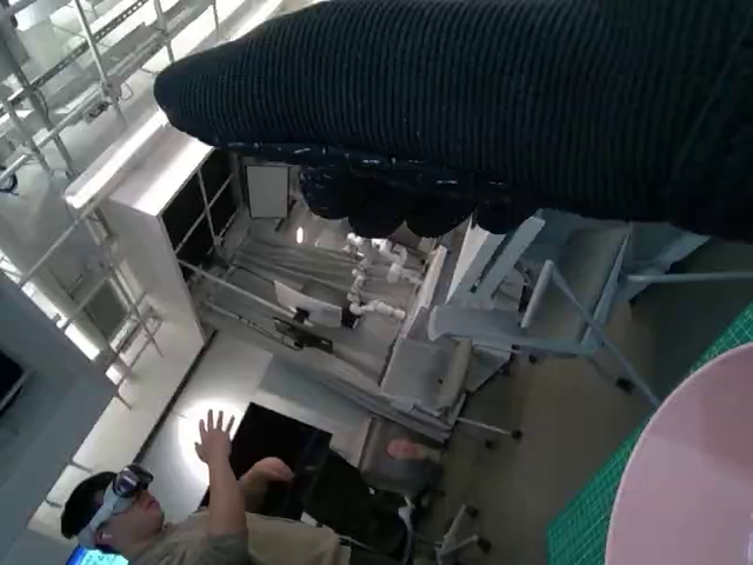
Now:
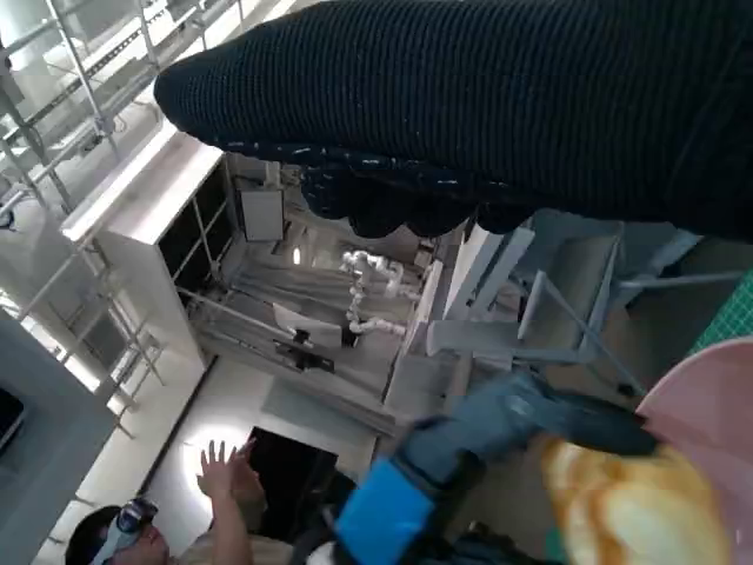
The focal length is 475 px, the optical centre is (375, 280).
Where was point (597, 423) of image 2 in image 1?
moved
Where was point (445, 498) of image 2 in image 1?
moved
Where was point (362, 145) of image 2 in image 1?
on the gripper
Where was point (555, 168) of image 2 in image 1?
on the gripper
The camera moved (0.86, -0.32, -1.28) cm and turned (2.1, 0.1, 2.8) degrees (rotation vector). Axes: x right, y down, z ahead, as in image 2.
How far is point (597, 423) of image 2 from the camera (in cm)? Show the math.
Same point in image 1: it moved, so can't triangulate
Estimated depth ≈ 15.8 cm
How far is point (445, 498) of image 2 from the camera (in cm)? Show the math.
Same point in image 1: it moved, so can't triangulate
Estimated depth ≈ 18.4 cm
